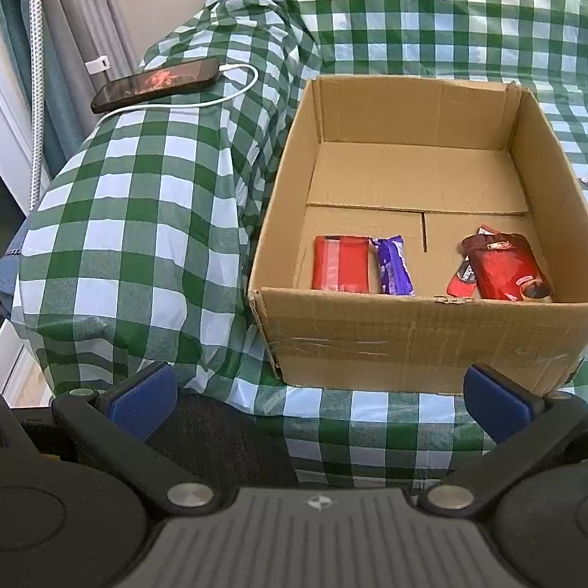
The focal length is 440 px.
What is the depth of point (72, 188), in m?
0.363
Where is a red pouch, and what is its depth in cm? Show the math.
Position in the image: (339, 257)
Edge pixels: (314, 262), (368, 265)
Apparent span = √((368 − 314)² + (265 − 262)²) = 54 px
Real span ≈ 5.4 cm
Depth = focal length × real span / apparent span = 440 × 5.4 / 54 = 44.0 cm
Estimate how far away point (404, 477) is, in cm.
37.9
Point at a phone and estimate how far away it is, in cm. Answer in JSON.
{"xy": [194, 74], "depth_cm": 48.2}
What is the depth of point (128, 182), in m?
0.372
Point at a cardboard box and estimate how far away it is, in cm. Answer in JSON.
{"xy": [422, 160], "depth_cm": 56.2}
